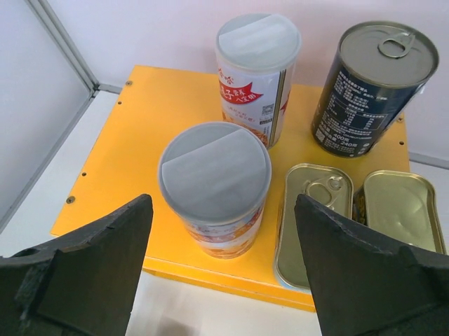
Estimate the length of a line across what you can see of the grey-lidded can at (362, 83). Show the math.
Actual size ≈ 6.8 cm
Edge pixels: (333, 61), (400, 111)
Size in pixels = √((400 − 333)² + (111 − 61)²) = 84 px
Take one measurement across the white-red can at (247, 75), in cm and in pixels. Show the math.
Actual size ≈ 6.1 cm
Edge pixels: (218, 69), (290, 85)
Size in pixels = √((290 − 218)² + (85 − 69)²) = 74 px
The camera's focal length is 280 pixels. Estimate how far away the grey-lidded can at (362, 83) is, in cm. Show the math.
Distance from the camera = focal length × actual size ÷ size in pixels = 280 × 6.8 ÷ 84 = 22.7 cm
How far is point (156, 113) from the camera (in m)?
0.34
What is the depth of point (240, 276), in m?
0.24
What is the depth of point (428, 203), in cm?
21.7
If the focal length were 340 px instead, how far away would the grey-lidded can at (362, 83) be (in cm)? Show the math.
Distance from the camera = focal length × actual size ÷ size in pixels = 340 × 6.8 ÷ 84 = 27.5 cm
